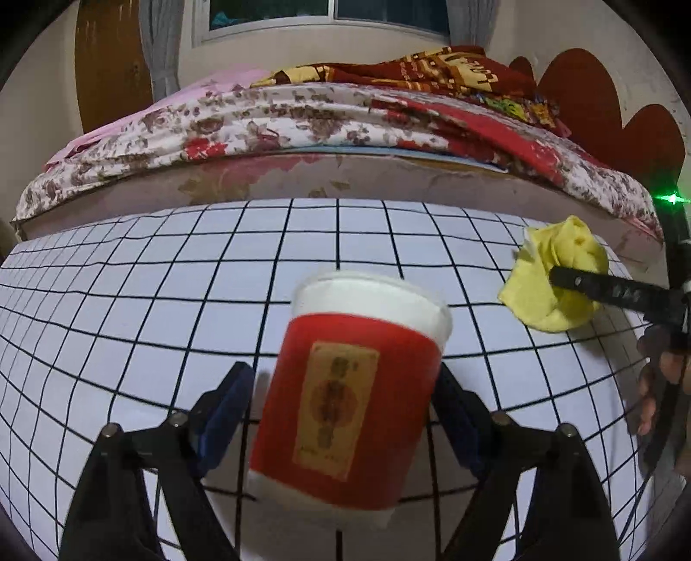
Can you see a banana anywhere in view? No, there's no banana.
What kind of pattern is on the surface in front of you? A black grid on white
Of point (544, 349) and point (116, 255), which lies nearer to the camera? Point (544, 349)
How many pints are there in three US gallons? There are 24 pints in three US gallons.
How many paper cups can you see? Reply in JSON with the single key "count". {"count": 1}
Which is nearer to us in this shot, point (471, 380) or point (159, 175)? Point (471, 380)
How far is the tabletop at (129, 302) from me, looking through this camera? Approximately 0.158 metres
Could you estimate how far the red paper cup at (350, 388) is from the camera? Approximately 0.071 metres
